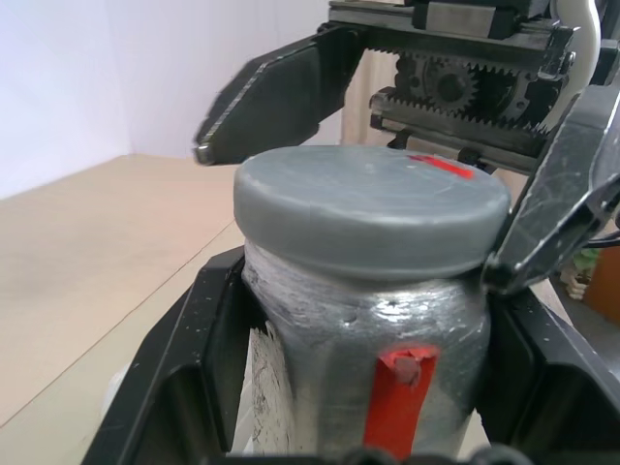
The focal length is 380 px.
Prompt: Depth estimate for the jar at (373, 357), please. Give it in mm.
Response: 63

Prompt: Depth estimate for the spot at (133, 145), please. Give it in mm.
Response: 779

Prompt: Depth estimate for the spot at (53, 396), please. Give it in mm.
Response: 258

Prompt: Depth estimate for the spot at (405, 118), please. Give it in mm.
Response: 134

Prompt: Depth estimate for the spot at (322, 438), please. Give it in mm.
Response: 75

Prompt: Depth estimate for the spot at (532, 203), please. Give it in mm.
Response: 64

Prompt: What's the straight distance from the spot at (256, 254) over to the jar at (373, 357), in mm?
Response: 27

